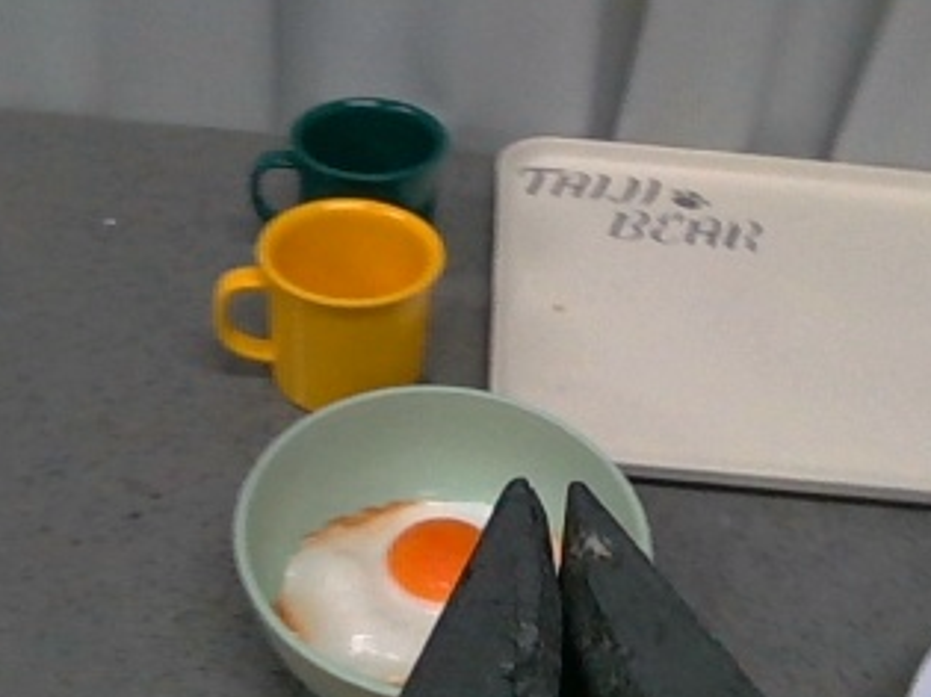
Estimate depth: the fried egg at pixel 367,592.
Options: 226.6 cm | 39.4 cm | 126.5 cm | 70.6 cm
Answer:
39.4 cm
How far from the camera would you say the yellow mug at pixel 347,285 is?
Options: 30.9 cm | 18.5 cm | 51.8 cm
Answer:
51.8 cm
